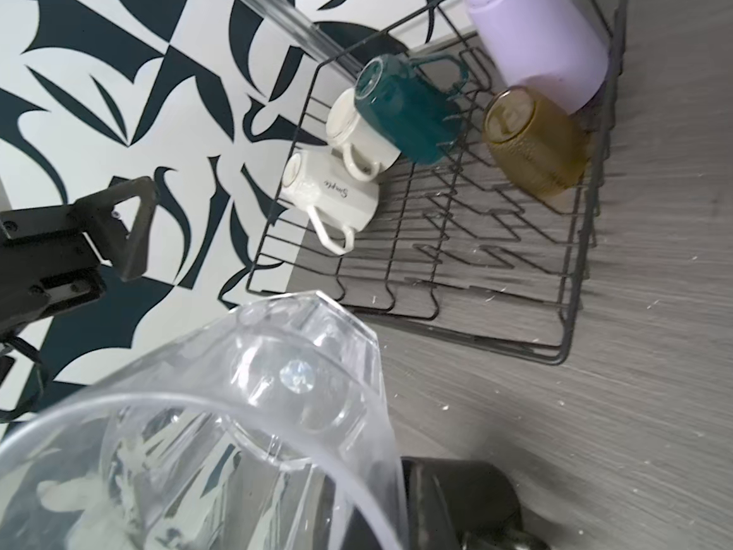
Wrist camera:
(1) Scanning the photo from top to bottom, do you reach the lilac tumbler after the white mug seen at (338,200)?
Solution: no
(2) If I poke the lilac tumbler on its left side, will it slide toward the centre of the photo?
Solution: no
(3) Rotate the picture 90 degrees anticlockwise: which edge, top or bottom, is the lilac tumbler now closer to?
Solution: top
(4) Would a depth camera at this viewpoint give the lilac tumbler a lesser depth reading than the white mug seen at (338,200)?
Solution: yes
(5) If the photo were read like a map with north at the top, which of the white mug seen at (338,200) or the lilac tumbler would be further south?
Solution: the white mug
